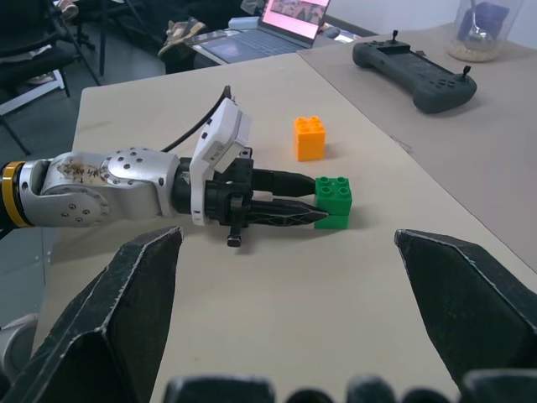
Compute the real length of the orange-yellow cube at [310, 137].
[A] 161 mm
[B] 89 mm
[C] 28 mm
[D] 50 mm
-> D
What's the grasp width for the orange-yellow cube at [310, 137]?
[A] 13 mm
[B] 33 mm
[C] 21 mm
-> B
Could you figure out which of the green cube at [335, 201] and the orange-yellow cube at [310, 137] is farther away?
[A] the orange-yellow cube
[B] the green cube
-> A
